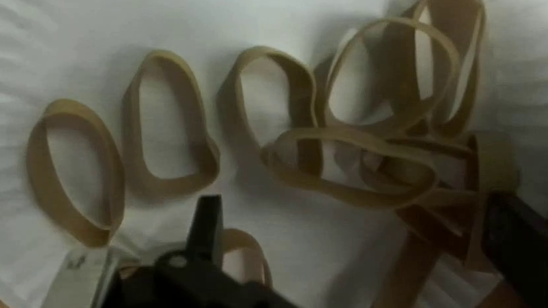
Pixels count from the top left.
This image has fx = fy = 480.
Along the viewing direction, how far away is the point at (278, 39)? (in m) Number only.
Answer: 0.166
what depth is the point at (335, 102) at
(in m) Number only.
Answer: 0.175
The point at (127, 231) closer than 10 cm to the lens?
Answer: no
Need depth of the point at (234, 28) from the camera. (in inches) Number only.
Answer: 6.4
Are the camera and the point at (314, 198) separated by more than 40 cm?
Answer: no
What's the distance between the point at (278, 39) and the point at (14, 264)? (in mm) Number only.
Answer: 131
